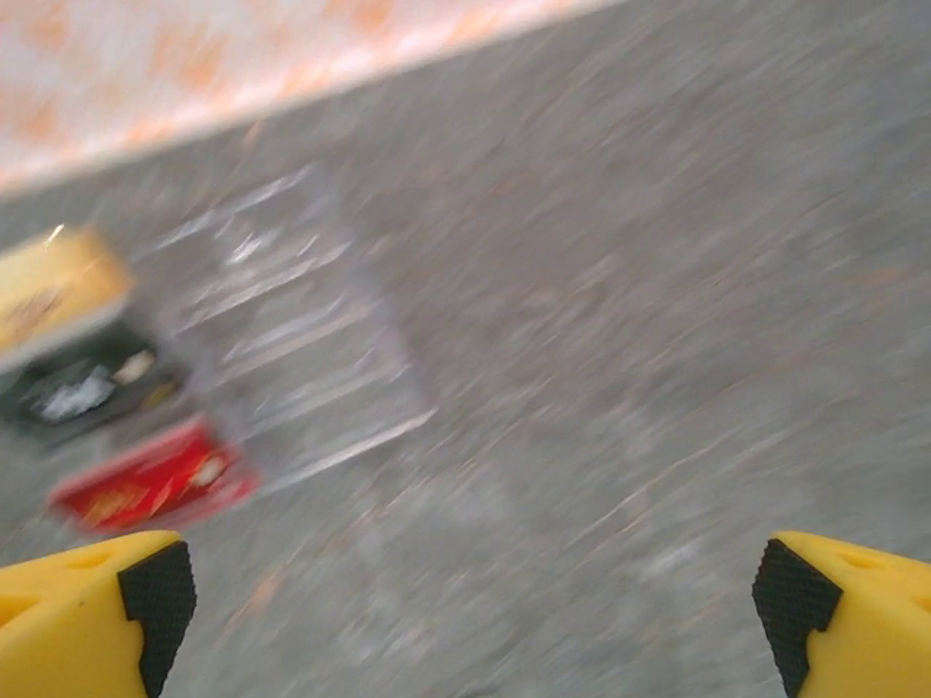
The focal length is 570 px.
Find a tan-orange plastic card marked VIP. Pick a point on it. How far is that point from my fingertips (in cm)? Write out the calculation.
Where the fingertips would meet: pixel (473, 558), depth ≈ 9.3 cm
Tan-orange plastic card marked VIP: pixel (60, 277), depth ≈ 25.6 cm
Ahead = object depth - fingertip depth = 25.6 - 9.3 = 16.3 cm
Right of the fingertips ≈ -18.8 cm
Down from the fingertips ≈ -6.6 cm
Straight-line distance = √(ahead² + right² + down²) = √(16.3² + (-18.8)² + (-6.6)²) = 25.7 cm
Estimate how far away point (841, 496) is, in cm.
25.8
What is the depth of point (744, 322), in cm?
29.9
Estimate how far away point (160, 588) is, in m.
0.085
